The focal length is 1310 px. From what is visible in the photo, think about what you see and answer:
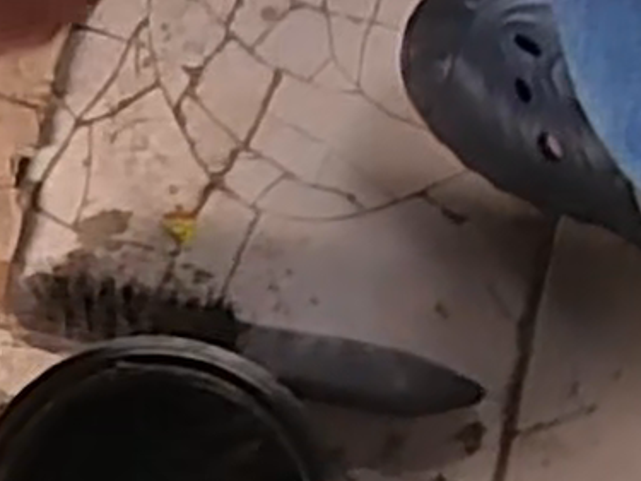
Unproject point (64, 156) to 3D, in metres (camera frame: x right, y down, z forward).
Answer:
(-0.138, -0.045, 0.696)

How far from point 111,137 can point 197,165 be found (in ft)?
0.163

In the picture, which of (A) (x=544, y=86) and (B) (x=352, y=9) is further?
(B) (x=352, y=9)

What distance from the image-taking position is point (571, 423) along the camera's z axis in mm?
678

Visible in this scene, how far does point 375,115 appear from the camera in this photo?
2.334ft

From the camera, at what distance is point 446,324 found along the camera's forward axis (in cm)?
68.6

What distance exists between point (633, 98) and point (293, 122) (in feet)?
0.657

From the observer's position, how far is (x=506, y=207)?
27.53 inches

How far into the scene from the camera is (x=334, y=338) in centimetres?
65.8

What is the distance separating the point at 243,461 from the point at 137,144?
0.597ft

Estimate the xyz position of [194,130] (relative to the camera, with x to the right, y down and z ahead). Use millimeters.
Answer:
(-69, -59, 705)

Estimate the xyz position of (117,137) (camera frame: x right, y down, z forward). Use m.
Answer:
(-0.110, -0.056, 0.703)

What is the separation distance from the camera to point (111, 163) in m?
0.697

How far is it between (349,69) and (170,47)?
3.93 inches

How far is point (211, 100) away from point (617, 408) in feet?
0.872

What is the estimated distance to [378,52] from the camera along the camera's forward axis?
717 mm

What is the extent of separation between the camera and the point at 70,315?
2.054ft

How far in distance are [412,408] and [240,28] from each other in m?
0.231

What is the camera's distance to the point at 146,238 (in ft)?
2.252
